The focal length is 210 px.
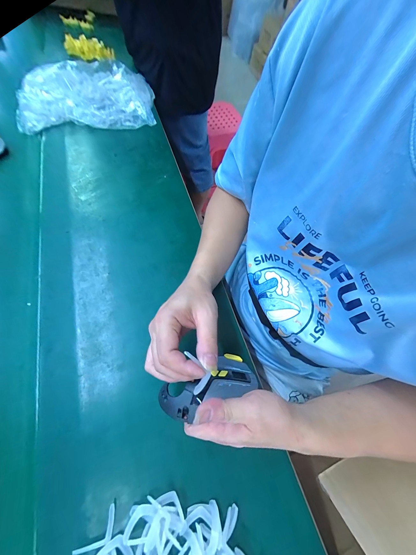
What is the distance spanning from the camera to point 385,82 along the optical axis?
0.155m

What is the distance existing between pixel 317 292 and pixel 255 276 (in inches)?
3.70

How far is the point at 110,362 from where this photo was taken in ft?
1.013

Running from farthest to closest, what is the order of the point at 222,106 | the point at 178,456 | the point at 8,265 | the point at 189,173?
1. the point at 222,106
2. the point at 189,173
3. the point at 8,265
4. the point at 178,456

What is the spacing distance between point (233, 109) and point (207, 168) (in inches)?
16.08

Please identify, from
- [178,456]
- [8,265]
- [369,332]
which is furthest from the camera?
[8,265]

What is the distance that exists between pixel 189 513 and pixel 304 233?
35.1 centimetres

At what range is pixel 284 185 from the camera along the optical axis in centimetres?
24.5

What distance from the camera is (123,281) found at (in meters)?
0.369

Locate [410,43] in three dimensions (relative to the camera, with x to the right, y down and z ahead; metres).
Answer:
(0.140, -0.161, 0.144)

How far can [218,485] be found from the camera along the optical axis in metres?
0.260

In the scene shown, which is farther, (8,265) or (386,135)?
(8,265)

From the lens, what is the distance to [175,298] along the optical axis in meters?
0.256

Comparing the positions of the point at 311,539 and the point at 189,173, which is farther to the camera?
the point at 189,173

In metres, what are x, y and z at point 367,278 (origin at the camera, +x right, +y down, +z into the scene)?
(0.164, 0.001, 0.214)

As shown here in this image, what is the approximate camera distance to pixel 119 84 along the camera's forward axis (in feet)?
2.039

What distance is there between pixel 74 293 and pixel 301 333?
1.203 feet

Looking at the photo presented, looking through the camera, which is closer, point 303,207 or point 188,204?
point 303,207

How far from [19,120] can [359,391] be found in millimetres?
947

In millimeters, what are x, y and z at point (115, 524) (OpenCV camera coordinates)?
(-103, 276, 233)

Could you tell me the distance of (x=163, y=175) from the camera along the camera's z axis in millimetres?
495

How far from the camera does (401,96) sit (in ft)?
0.490

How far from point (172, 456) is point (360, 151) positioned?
15.48 inches
